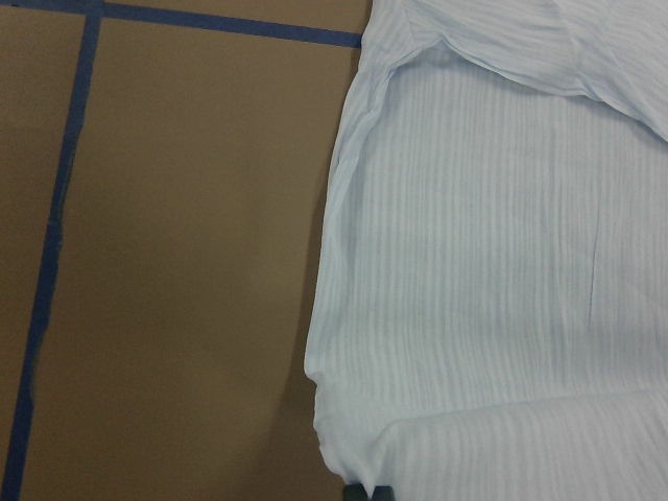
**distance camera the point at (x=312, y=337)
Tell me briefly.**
Looks like 27.4 cm.

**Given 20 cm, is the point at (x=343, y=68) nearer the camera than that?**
No.

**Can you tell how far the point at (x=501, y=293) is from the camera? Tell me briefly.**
Around 28.9 cm.

